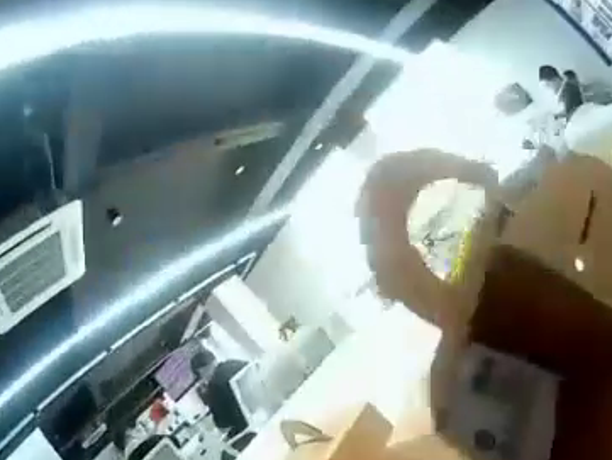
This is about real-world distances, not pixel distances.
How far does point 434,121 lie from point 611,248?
4341 mm

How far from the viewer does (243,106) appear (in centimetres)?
312.2

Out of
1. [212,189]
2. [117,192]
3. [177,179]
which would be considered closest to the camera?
[117,192]

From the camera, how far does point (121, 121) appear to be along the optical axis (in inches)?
85.20

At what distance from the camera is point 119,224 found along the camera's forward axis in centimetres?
289.7

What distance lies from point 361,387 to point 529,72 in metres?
4.086

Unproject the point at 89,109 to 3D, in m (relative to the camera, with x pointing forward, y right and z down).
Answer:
(1.858, -1.338, -0.842)

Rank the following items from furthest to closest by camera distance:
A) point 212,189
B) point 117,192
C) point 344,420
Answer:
point 212,189, point 117,192, point 344,420

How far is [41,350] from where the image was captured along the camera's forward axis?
2.804 meters

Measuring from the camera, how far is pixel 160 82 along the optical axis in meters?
2.185

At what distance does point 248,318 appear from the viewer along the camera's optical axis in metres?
5.318

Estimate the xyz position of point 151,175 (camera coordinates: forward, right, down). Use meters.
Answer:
(2.857, -1.306, -0.527)

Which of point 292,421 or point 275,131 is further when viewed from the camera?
point 275,131

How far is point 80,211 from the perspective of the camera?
2098 millimetres

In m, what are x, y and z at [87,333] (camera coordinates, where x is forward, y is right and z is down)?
(3.438, -2.541, 0.978)

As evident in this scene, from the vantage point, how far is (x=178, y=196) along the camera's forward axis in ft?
11.137

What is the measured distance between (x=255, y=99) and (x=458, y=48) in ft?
8.018

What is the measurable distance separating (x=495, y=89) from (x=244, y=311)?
181.40 inches

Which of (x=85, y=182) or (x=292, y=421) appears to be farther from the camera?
(x=85, y=182)

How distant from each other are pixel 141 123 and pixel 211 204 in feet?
5.705

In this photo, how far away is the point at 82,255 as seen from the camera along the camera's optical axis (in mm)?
2399

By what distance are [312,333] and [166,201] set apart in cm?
236.6
